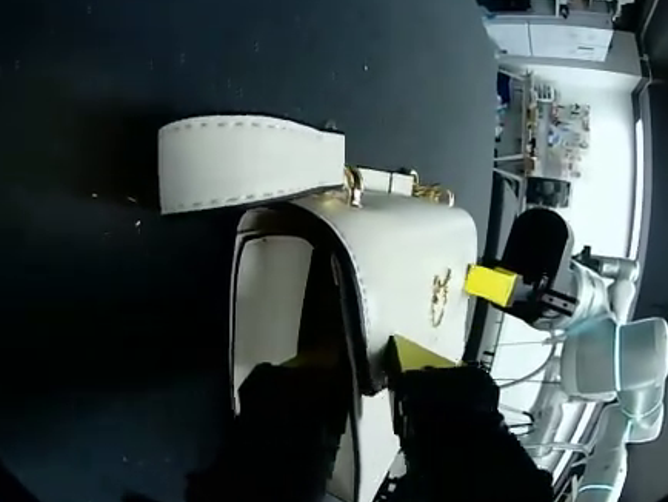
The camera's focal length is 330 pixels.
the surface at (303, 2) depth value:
11.3 centimeters
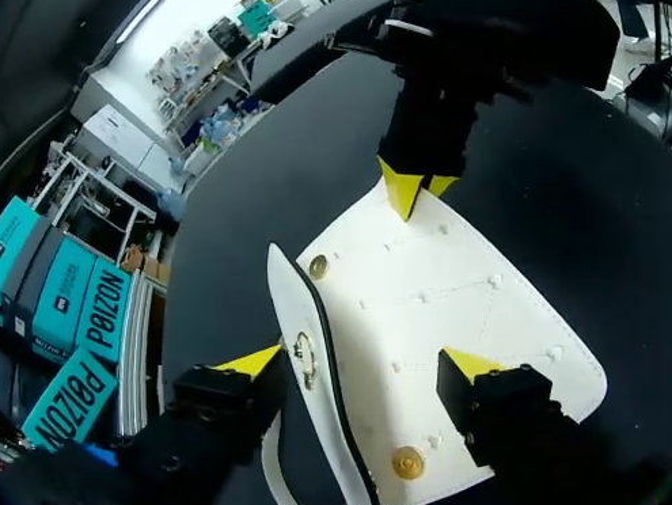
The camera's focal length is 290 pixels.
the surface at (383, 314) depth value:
16.9 centimeters
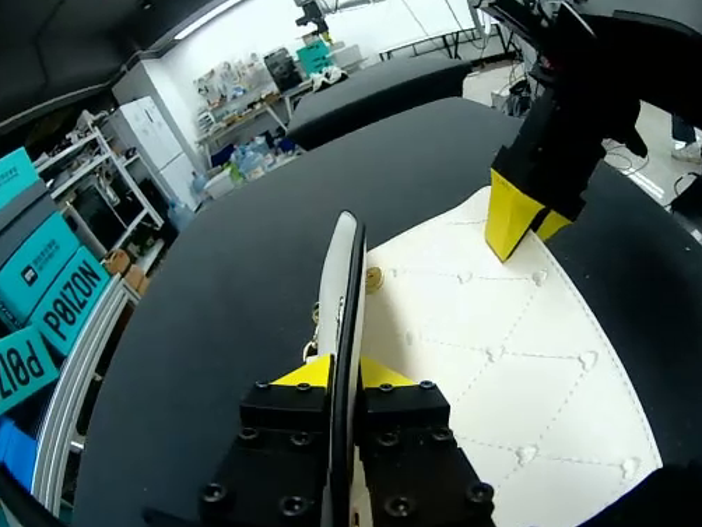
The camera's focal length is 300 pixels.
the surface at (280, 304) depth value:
26.7 centimeters
